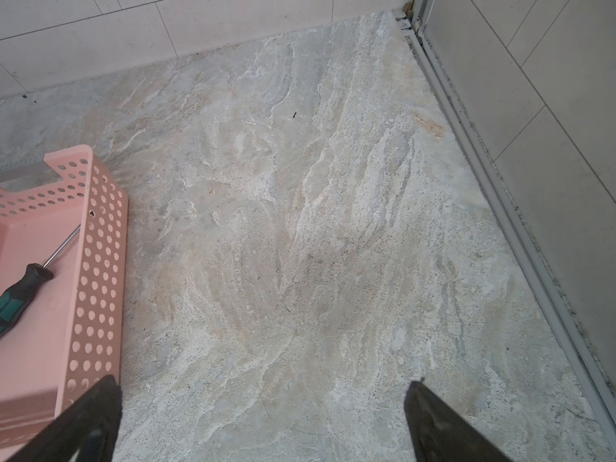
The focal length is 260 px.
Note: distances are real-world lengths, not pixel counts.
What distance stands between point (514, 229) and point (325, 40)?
0.388 metres

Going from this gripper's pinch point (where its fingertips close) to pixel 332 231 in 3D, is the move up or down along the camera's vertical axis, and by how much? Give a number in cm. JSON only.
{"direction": "up", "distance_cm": 5.2}

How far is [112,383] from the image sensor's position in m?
0.074

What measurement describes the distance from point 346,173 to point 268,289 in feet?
0.569

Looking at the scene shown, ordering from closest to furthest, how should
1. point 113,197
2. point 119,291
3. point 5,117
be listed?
point 119,291, point 113,197, point 5,117

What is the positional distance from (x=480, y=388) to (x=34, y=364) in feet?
1.563

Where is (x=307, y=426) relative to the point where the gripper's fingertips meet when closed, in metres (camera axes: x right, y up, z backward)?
(0.012, -0.119, -0.150)

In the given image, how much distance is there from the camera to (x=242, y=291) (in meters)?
0.292

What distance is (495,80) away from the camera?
391 mm

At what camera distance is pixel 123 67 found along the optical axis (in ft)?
1.555

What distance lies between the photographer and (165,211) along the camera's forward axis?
0.336 meters

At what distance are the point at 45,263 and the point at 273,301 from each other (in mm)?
310

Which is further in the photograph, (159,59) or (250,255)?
(159,59)

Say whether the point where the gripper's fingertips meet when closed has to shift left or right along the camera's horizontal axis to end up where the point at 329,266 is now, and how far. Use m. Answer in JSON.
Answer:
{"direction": "right", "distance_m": 0.036}

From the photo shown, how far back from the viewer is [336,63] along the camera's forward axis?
0.436 metres

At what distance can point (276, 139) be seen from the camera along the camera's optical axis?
0.378 m

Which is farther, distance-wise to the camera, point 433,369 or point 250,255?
point 250,255

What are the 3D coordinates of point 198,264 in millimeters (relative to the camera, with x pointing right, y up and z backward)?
(-136, -39, -306)

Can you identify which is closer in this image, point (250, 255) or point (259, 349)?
point (259, 349)

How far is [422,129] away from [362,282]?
0.712 ft

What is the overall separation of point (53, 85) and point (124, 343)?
0.510m

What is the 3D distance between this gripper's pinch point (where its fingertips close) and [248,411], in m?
0.197

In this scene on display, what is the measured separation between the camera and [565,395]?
25.6 cm

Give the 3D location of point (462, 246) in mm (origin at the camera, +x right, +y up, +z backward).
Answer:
(167, -18, -311)

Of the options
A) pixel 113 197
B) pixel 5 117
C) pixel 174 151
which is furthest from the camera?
pixel 5 117

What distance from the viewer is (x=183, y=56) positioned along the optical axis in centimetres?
46.6

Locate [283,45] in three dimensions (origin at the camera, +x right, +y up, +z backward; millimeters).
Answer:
(-45, 298, -460)
